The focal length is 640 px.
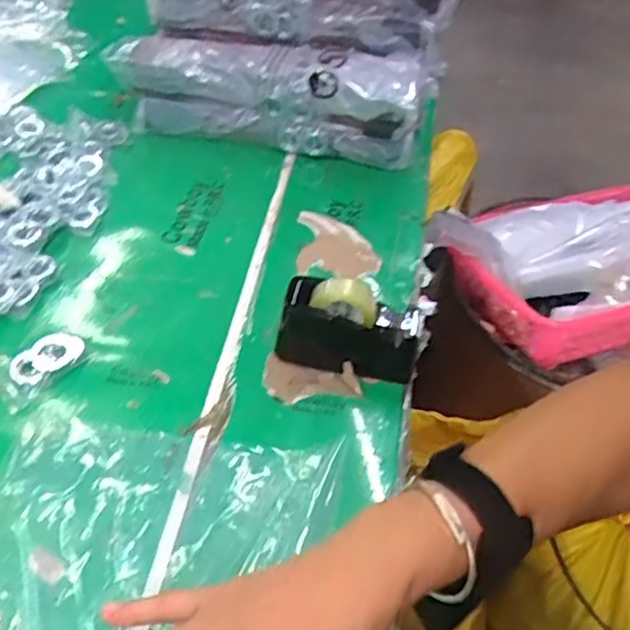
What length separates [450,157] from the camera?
112.3 cm

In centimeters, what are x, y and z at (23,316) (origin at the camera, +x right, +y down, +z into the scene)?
(-24.8, 0.1, 54.5)

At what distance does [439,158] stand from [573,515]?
0.880m

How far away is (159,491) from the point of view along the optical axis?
44.9cm

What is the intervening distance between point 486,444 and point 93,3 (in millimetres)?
865

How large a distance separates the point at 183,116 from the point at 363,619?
1.834ft

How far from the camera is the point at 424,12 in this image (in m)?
0.655

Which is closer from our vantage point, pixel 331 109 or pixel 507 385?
pixel 331 109

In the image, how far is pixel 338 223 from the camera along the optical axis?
2.116 feet

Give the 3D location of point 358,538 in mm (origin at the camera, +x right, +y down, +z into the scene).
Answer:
(22, 116, 332)

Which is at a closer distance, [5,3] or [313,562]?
[313,562]

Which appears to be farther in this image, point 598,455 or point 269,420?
point 269,420

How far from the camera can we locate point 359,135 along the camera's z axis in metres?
0.677

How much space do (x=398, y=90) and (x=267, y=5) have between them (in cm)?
17.3

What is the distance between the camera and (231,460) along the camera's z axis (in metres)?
0.472

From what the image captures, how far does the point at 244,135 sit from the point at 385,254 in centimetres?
21.3

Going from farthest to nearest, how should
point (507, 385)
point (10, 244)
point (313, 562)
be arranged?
point (507, 385) → point (10, 244) → point (313, 562)

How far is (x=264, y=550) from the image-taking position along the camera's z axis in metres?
0.406

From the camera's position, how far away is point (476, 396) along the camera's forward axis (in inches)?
32.30

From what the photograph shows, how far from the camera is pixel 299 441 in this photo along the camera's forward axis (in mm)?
489

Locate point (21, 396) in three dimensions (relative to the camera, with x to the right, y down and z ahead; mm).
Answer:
(-225, 63, 492)

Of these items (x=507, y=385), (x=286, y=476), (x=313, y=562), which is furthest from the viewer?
(x=507, y=385)

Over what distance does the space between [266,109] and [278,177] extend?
71mm
